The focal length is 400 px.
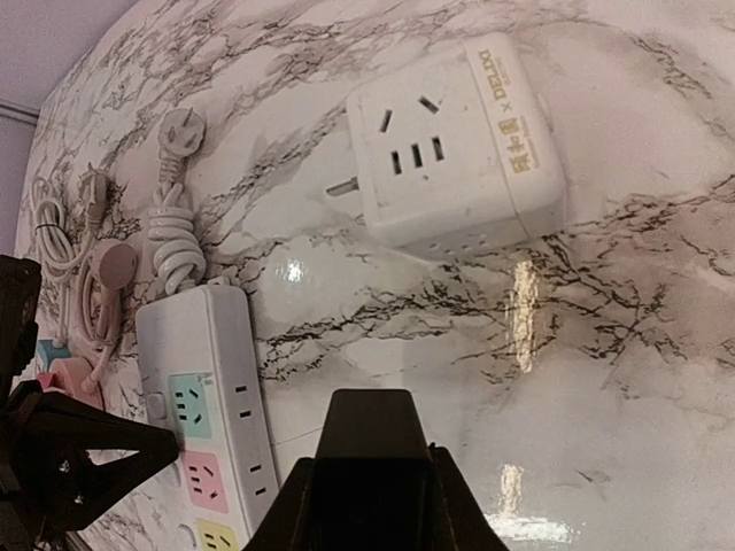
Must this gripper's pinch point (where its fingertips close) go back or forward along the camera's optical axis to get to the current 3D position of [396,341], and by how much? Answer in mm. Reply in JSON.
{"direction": "forward", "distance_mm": 73}

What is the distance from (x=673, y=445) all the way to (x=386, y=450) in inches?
4.64

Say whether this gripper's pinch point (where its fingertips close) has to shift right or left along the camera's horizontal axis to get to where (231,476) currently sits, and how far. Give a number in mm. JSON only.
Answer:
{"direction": "left", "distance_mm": 63}

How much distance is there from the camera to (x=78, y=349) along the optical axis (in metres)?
0.335

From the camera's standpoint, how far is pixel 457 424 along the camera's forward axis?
0.490 feet

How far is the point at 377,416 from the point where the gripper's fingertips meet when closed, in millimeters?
16

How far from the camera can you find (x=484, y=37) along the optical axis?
0.098 metres

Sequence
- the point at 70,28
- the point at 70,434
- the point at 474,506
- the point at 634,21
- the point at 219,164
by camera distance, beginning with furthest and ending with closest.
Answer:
the point at 70,28, the point at 219,164, the point at 70,434, the point at 634,21, the point at 474,506

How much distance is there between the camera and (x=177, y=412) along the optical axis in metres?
0.192

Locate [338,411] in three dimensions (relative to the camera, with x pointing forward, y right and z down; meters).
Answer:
(0.104, -0.005, 0.038)

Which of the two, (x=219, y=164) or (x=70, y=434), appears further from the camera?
(x=219, y=164)

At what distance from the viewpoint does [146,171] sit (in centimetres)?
28.5

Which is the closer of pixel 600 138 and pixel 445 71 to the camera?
pixel 445 71

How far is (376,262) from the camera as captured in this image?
0.174 meters

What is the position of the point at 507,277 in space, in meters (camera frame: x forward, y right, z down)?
(0.146, 0.057, 0.002)

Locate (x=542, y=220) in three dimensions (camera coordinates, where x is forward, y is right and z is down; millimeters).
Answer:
(110, 55, -15)

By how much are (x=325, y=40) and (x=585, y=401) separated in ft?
0.729

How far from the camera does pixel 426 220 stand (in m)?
0.105

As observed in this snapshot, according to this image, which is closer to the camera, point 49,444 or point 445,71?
point 445,71

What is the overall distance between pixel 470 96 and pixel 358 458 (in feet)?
0.309

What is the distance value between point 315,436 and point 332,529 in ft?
0.375

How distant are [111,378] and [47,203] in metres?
0.249

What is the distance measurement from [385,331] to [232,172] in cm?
13.6

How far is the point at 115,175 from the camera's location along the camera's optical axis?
31.6 centimetres

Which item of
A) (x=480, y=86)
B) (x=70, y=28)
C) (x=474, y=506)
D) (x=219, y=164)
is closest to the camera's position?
(x=474, y=506)

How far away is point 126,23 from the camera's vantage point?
0.377 meters

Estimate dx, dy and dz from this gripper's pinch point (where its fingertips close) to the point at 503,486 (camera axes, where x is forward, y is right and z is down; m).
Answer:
(0.043, 0.058, 0.034)
